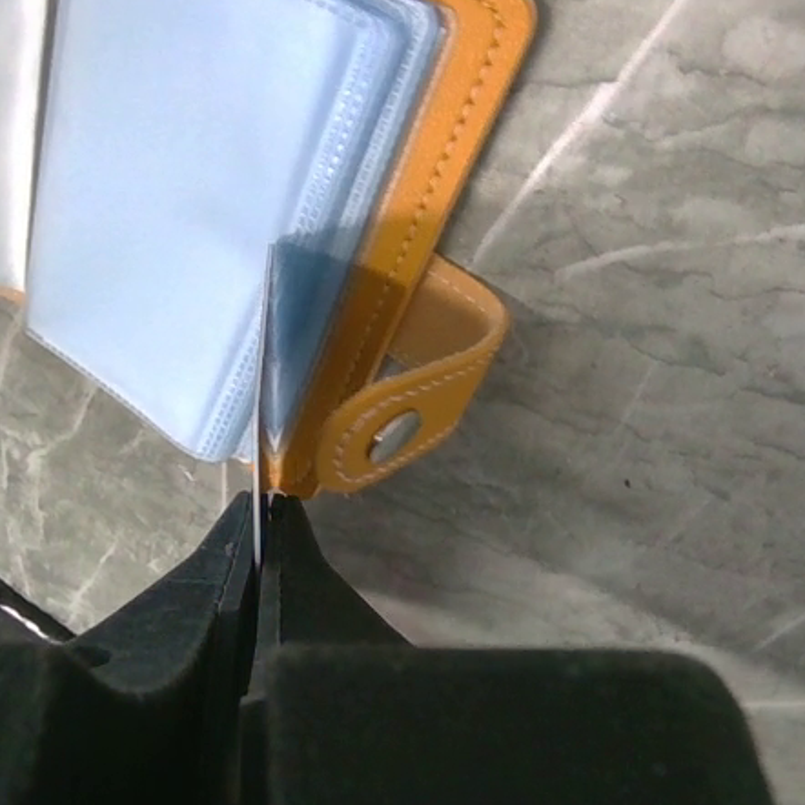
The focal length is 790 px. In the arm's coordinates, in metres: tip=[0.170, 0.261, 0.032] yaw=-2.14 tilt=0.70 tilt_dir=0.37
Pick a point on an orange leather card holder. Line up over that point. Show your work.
Orange leather card holder: at (432, 195)
Going straight down, the gripper lands at: (332, 458)
Gap right in the image ≈ 0.021 m
Gap up in the image ≈ 0.058 m
Image right, in the arm's axes = (cos(yaw), sin(yaw)) = (cos(-2.14), sin(-2.14)) = (-0.539, -0.842)
Image up, in the arm's axes = (-sin(yaw), cos(yaw)) = (0.842, -0.539)
Move = gap right × image right + gap up × image up = 0.021 × (-0.539, -0.842) + 0.058 × (0.842, -0.539) = (0.038, -0.049) m
New position = tip + move = (0.170, 0.261) + (0.038, -0.049) = (0.208, 0.212) m
Distance to move = √(0.038² + (-0.049)²) = 0.062 m
Lined up before the move (within 0.02 m)? 0.062 ≥ 0.02, so no
